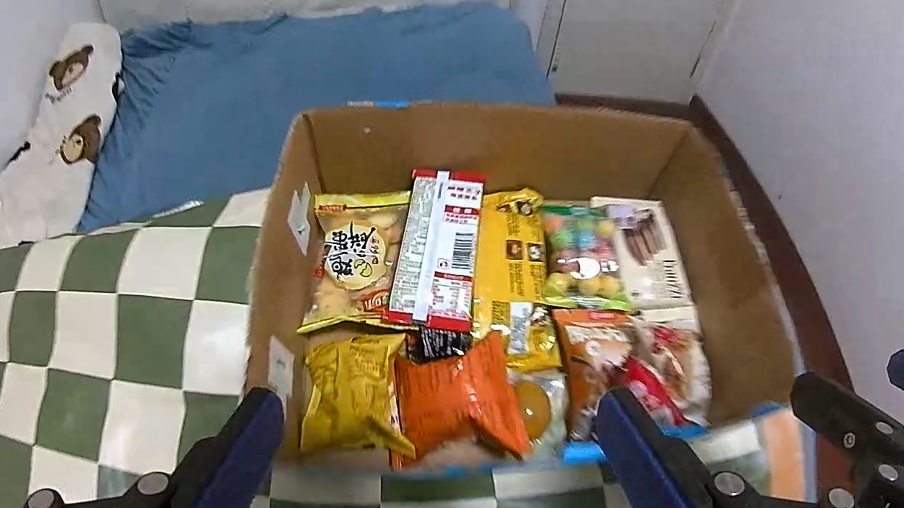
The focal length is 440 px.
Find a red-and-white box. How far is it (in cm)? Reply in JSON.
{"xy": [439, 247], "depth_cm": 33.1}
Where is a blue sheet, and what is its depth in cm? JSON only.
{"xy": [320, 81], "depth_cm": 108.1}
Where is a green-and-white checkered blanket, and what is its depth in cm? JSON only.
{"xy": [97, 327], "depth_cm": 30.5}
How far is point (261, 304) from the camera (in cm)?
24.8
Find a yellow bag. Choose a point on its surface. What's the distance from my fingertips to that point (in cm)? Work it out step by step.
Where the fingertips would meet: pixel (437, 382), depth: about 13.1 cm
Yellow bag: pixel (348, 391), depth: about 27.6 cm
Ahead = object depth - fingertip depth = 27.6 - 13.1 = 14.5 cm
Right of the fingertips: about -5.9 cm
Down from the fingertips: about 4.6 cm
Distance = sqrt(ahead^2 + right^2 + down^2) = sqrt(14.5^2 + (-5.9)^2 + 4.6^2) = 16.3 cm
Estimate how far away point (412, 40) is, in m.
1.20
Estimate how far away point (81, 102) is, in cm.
88.2
